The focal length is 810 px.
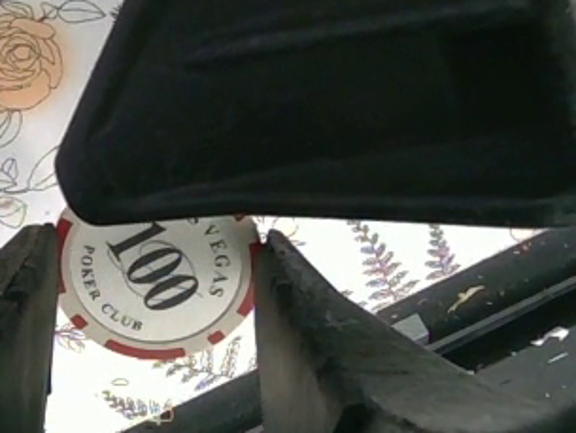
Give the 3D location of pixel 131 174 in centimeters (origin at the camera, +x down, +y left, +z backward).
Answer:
(-0.6, 2.4, -12.2)

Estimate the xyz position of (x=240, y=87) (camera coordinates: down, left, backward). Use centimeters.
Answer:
(-1.8, 0.7, -11.1)

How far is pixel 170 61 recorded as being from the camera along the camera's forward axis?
0.112m

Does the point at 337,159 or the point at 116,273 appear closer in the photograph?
the point at 337,159

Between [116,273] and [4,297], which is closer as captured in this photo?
[4,297]

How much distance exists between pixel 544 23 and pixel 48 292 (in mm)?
78

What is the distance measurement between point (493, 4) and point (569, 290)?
0.202 metres

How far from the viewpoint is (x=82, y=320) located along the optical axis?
15.2 cm

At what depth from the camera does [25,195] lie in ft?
0.720

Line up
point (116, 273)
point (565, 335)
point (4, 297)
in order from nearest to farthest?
point (4, 297)
point (116, 273)
point (565, 335)

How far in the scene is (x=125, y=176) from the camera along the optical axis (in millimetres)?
123

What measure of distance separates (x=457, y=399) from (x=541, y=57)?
0.125ft

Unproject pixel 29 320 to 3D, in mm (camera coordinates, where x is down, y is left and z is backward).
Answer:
(14, 34, -103)

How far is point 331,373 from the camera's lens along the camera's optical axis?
85 millimetres

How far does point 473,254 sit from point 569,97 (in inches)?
6.80

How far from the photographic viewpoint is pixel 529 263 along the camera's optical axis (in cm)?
26.7

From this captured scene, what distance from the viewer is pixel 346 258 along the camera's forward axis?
0.249 m

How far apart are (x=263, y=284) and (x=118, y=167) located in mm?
28

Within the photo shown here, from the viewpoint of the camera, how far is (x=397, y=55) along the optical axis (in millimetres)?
102

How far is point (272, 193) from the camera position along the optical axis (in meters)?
0.113

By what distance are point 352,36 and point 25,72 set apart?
134 millimetres

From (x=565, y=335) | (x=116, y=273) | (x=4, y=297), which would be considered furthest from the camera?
(x=565, y=335)
